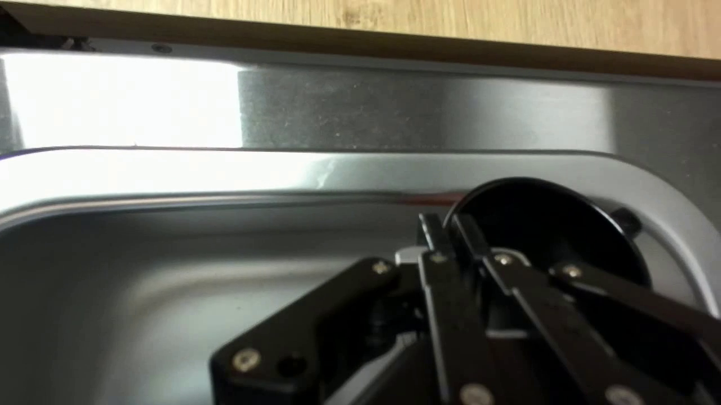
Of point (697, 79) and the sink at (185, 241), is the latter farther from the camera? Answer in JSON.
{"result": false}
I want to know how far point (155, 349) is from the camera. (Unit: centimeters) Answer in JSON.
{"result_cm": 20.4}
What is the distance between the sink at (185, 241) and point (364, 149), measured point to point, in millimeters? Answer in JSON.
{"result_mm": 103}
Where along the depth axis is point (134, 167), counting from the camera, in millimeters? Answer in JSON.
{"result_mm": 191}
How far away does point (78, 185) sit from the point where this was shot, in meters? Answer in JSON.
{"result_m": 0.187}
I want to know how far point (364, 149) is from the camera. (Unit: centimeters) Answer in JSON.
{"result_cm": 22.0}
